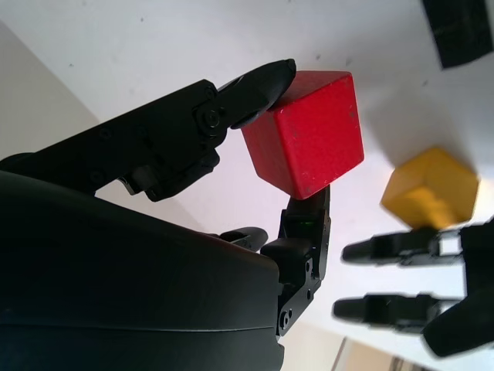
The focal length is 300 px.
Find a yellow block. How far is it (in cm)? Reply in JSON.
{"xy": [431, 191], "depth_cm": 22.2}
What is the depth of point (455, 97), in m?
0.210
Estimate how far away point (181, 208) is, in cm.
69.6
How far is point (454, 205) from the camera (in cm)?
21.9
